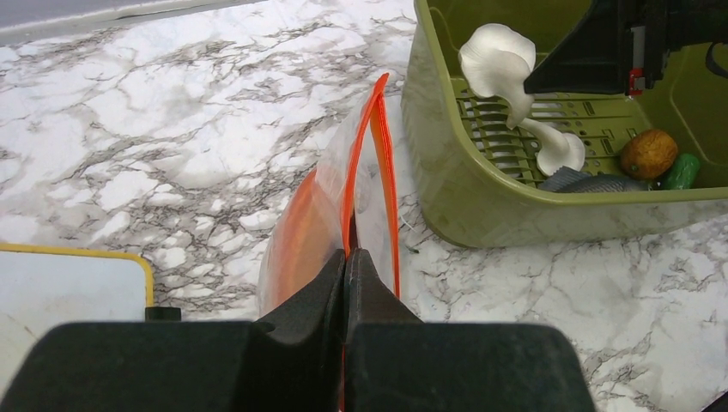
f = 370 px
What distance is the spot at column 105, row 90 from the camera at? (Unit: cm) 44.2 centimeters or so.
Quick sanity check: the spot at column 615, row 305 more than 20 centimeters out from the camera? Yes
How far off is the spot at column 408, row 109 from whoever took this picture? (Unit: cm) Approximately 42.0 centimeters.
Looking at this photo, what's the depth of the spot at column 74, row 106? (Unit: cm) The spot at column 74, row 106 sits about 42.7 centimeters away.
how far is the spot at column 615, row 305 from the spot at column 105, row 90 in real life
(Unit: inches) Around 25.4 inches.
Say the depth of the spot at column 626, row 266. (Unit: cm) About 43.6 centimeters.
